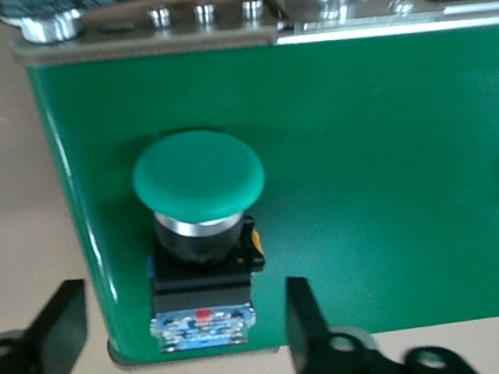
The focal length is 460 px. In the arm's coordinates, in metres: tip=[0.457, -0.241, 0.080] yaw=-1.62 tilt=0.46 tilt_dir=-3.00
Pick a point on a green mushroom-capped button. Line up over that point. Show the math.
Green mushroom-capped button: at (198, 232)
Where the gripper would land: (186, 297)
Gap right in the picture ~ 0.006 m
Gap up in the picture ~ 0.030 m
Picture right, in the arm's axes = (cos(yaw), sin(yaw)) = (cos(-1.62), sin(-1.62)) = (-0.049, -0.999)
Picture up, in the arm's axes = (-sin(yaw), cos(yaw)) = (0.999, -0.049)
Move = gap right * picture right + gap up * picture up = 0.006 * (-0.049, -0.999) + 0.030 * (0.999, -0.049) = (0.030, -0.007) m
New position = tip + move = (0.457, -0.241) + (0.030, -0.007) = (0.487, -0.248) m
Distance to move = sqrt(0.030**2 + (-0.007)**2) = 0.031 m
Lined up already (within 0.02 m)? 0.031 >= 0.02, so no
